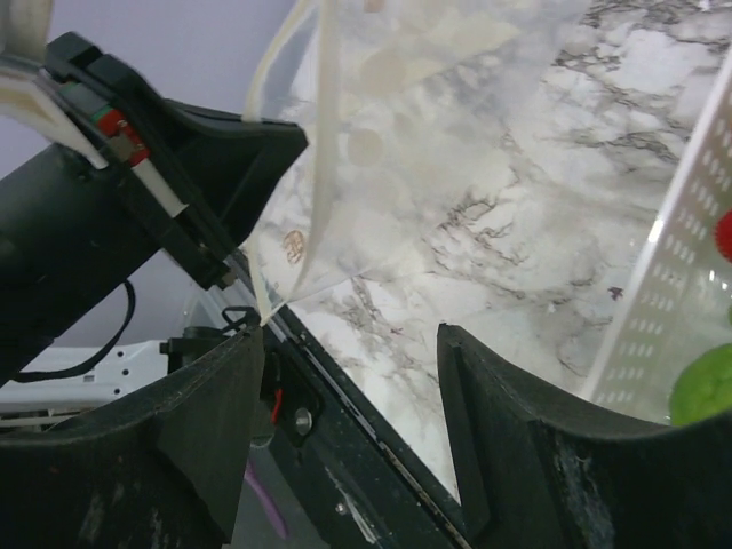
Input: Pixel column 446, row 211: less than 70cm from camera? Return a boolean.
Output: True
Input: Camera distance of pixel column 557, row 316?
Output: About 33.0cm.
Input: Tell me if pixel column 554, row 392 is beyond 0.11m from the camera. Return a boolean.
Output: False
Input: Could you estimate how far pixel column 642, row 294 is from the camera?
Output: About 22.6cm.
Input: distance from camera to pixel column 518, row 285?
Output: About 35.5cm.
